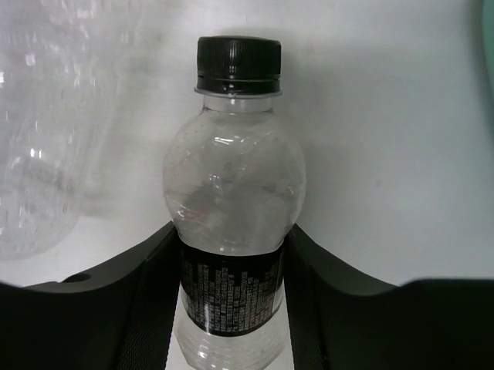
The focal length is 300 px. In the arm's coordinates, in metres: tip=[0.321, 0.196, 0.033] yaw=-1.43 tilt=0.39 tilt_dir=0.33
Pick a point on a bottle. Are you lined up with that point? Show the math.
Bottle: at (234, 169)
Spot straight below the gripper: (234, 223)
Gap right in the image ≈ 0.003 m
Gap up in the image ≈ 0.043 m
Image right, in the arm's axes = (cos(yaw), sin(yaw)) = (cos(-1.43), sin(-1.43)) = (0.140, -0.990)
Image up, in the arm's axes = (-sin(yaw), cos(yaw)) = (0.990, 0.140)
Move = gap right × image right + gap up × image up = 0.003 × (0.140, -0.990) + 0.043 × (0.990, 0.140) = (0.043, 0.003) m
New position = tip + move = (0.321, 0.196) + (0.043, 0.003) = (0.364, 0.199) m
Distance to move = √(0.043² + 0.003²) = 0.043 m
Lined up (within 0.02 m)? 0.043 ≥ 0.02, so no
